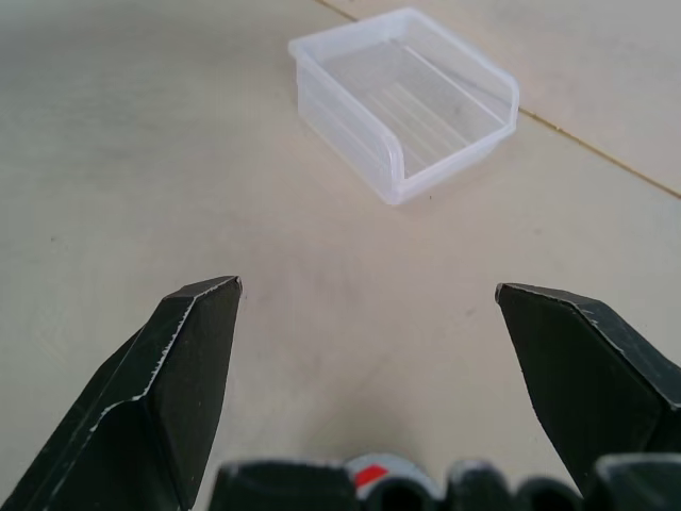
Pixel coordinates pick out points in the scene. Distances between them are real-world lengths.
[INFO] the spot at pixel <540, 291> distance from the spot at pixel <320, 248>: 5.3 in
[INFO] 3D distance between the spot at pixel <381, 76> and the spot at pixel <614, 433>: 10.7 in
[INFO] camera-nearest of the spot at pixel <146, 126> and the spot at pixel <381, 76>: the spot at pixel <146, 126>
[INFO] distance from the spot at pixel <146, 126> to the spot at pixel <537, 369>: 9.4 in
